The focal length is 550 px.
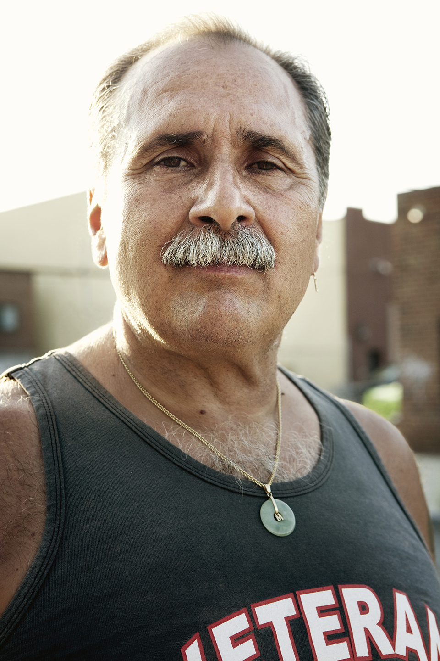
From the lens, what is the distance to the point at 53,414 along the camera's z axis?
1.49m

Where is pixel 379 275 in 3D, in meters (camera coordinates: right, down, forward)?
(7.31, -2.54, 25.06)

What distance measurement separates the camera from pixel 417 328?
402 inches

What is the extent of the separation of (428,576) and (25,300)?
825 inches

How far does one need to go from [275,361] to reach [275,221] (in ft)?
1.72

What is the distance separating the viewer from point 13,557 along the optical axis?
126 centimetres

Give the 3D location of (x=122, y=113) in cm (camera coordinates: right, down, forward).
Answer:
(-31, -70, 176)

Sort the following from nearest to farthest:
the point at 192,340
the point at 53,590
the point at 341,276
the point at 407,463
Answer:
the point at 53,590 → the point at 192,340 → the point at 407,463 → the point at 341,276

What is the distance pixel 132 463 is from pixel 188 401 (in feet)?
1.06

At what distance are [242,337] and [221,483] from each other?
41cm

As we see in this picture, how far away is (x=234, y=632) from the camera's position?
129 cm

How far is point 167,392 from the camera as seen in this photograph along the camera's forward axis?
1.72m

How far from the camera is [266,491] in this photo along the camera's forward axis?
159cm

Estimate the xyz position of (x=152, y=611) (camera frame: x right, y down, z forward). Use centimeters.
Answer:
(-16, 65, 127)

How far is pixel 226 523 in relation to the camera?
4.78 ft

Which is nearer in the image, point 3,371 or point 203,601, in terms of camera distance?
point 203,601

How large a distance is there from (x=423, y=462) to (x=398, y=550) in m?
8.29

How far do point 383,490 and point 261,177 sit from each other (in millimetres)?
1143

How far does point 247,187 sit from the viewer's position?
1.62m

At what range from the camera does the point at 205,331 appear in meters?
1.50

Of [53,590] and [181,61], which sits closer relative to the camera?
[53,590]

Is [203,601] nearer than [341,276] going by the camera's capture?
Yes

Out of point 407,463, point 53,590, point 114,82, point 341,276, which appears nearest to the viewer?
point 53,590
